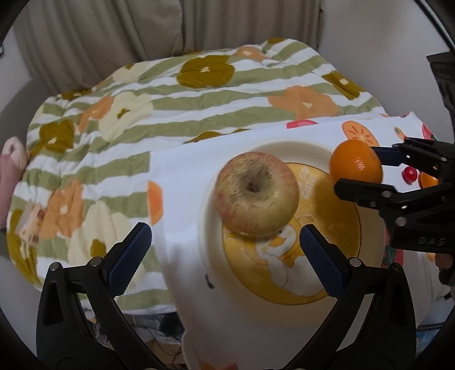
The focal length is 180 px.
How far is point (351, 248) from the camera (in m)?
0.143
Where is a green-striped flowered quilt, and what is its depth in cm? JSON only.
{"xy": [170, 94], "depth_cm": 62.3}
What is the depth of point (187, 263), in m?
0.153
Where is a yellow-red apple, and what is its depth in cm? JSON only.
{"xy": [256, 194], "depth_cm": 12.5}
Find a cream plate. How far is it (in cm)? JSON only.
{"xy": [289, 149], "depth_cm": 19.8}
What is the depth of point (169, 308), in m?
0.380
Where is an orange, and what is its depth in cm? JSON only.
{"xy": [355, 160], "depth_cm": 11.6}
